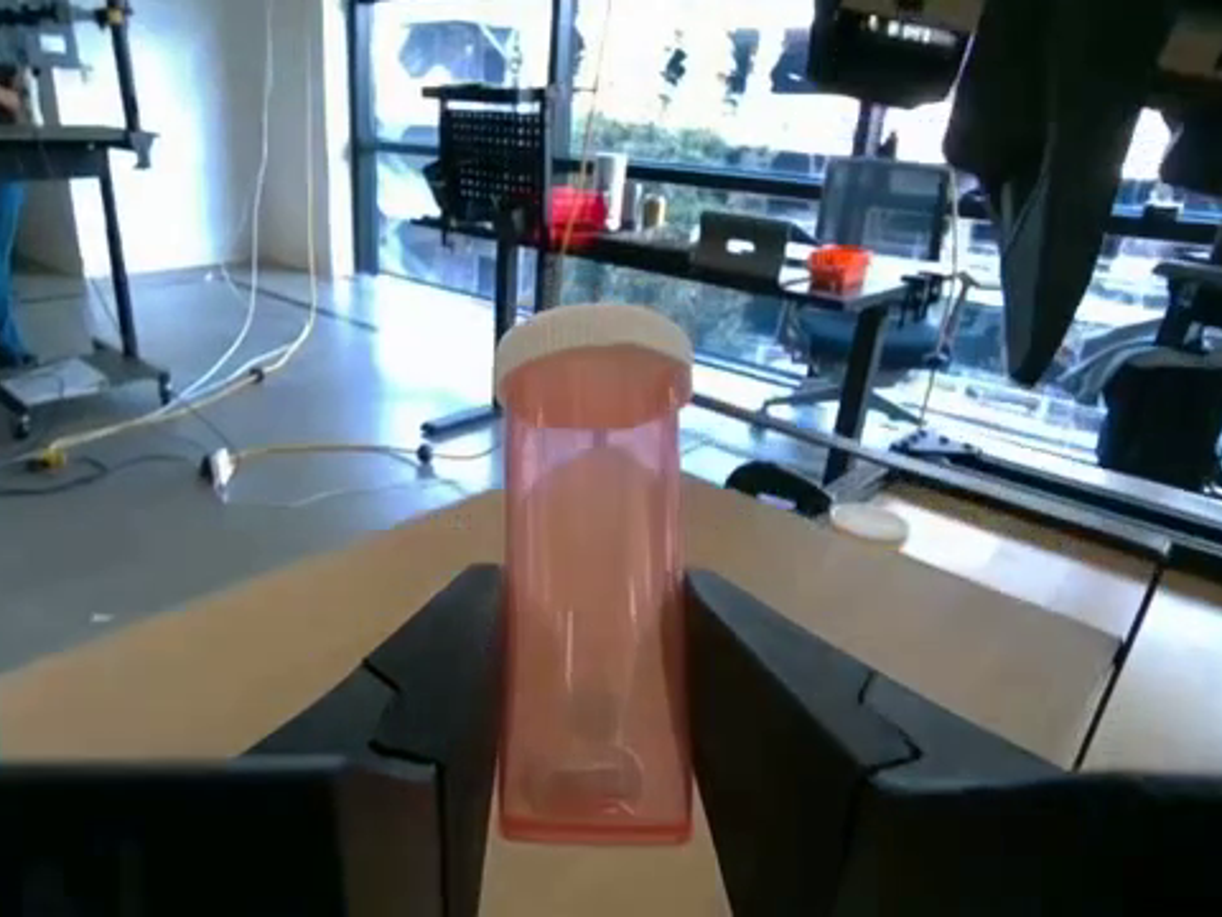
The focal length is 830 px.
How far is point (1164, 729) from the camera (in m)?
0.436
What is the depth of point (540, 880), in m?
0.160
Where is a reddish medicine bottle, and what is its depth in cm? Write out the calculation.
Pixel: (594, 574)
Endpoints: (595, 304), (595, 844)
Size in the image = 844 - 304 = 540 px
Actual size: about 6.7 cm
Distance = focal length * actual size / size in the image = 830 * 6.7 / 540 = 10.3 cm
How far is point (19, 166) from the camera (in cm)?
271.1
